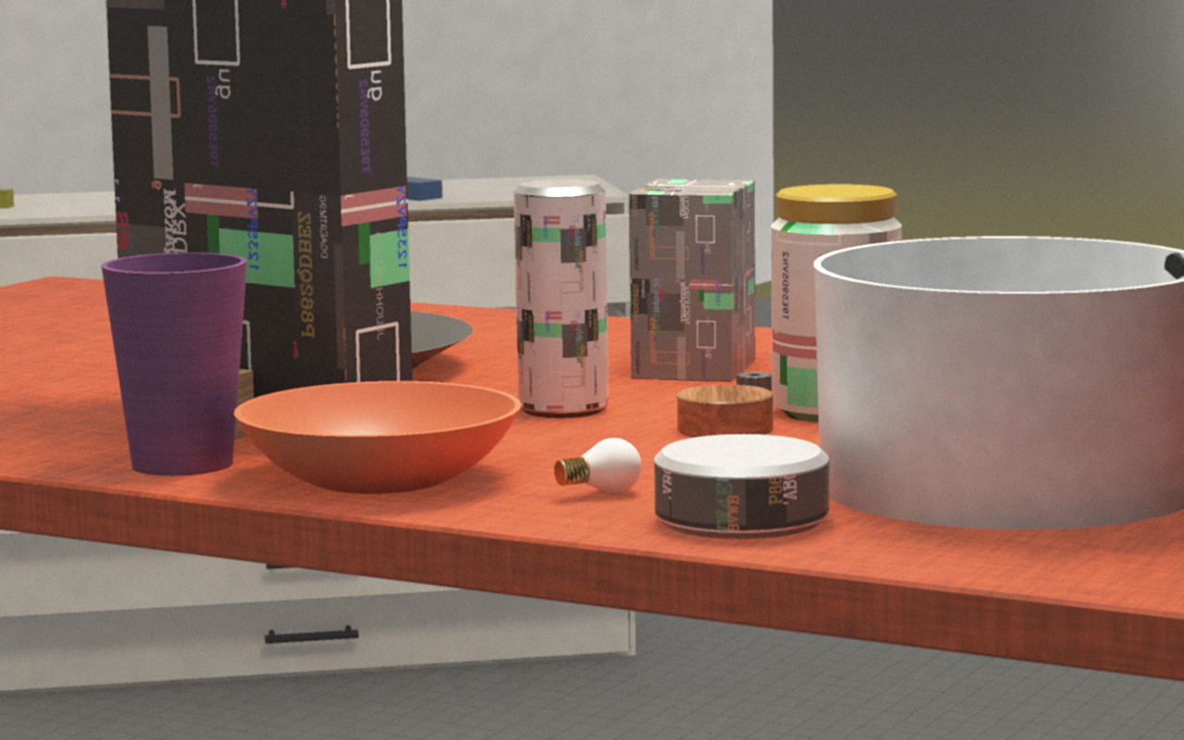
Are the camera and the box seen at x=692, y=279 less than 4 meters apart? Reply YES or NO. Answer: YES
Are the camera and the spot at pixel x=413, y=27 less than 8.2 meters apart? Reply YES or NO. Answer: YES
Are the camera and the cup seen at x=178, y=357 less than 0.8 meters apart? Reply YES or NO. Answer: NO
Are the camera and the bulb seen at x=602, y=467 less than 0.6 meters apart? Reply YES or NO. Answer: NO
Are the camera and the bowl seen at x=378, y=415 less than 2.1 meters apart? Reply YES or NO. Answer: YES
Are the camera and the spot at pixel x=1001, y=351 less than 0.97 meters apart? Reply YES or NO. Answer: NO
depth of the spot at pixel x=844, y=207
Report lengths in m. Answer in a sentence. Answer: The range from the camera to the spot at pixel x=844, y=207 is 1.61 meters.
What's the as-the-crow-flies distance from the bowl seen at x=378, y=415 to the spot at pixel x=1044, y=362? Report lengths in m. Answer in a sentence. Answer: In the real scene, the bowl seen at x=378, y=415 and the spot at pixel x=1044, y=362 are separated by 0.39 meters, point to point.
